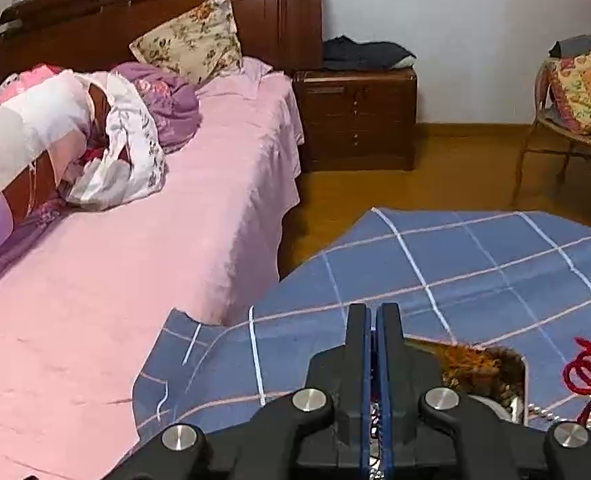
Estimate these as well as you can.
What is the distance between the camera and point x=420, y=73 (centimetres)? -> approximately 197.2 cm
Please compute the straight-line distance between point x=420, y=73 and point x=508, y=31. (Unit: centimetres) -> approximately 54.2 cm
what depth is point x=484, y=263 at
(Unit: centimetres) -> approximately 43.6 cm
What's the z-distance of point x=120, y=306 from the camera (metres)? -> approximately 0.649 m
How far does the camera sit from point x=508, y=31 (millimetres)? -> approximately 1774 mm
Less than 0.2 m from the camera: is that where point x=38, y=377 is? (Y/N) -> N
